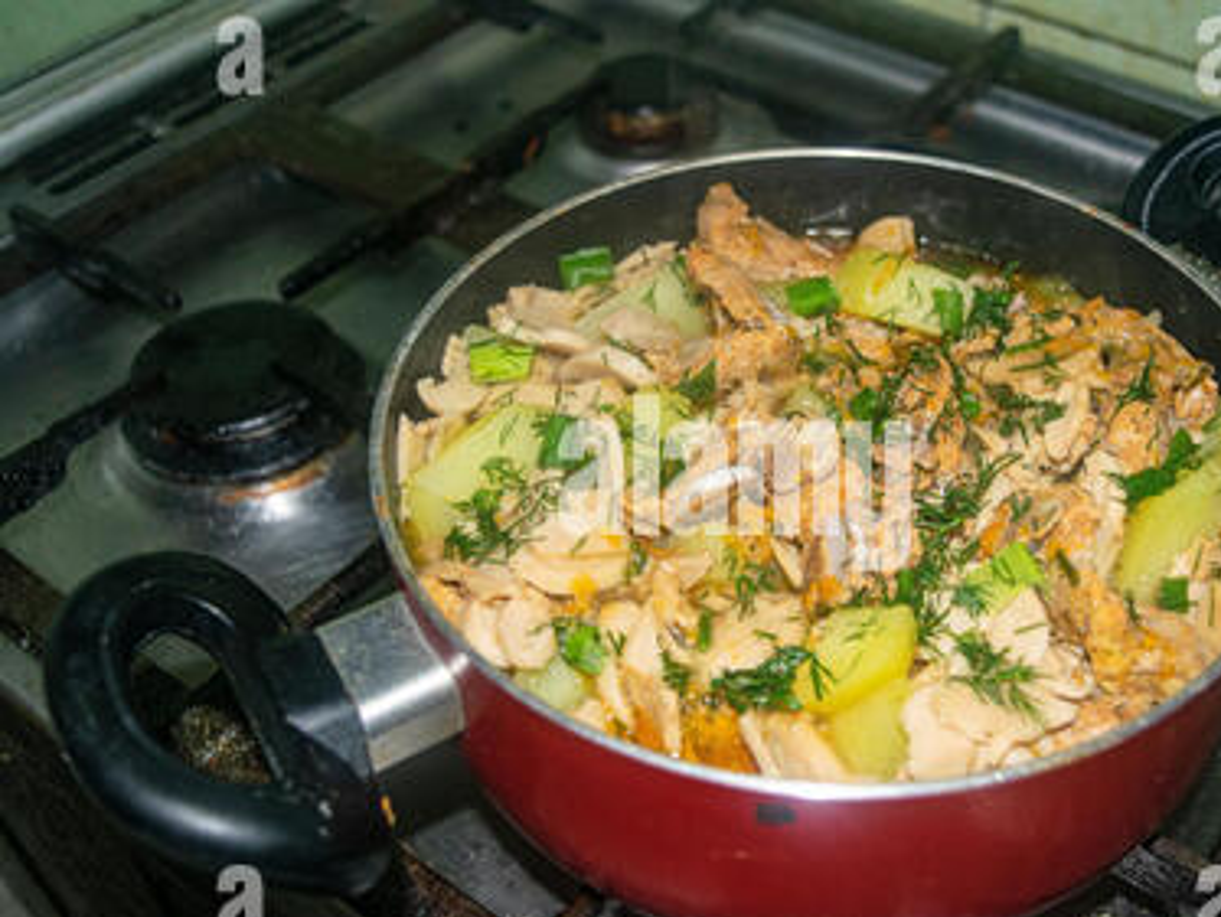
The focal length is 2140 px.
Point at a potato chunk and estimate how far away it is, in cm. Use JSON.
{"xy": [1183, 510], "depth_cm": 58.8}
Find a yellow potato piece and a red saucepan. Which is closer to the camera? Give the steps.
Yellow potato piece: pixel (468, 468), depth ≈ 59.3 cm
Red saucepan: pixel (713, 810), depth ≈ 49.0 cm
Compare the depths: 49.0 < 59.3
Answer: red saucepan
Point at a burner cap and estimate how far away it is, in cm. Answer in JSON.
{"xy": [243, 393], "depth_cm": 66.9}
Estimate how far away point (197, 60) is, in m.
0.78
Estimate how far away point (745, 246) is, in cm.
65.0
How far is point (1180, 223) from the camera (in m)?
0.63
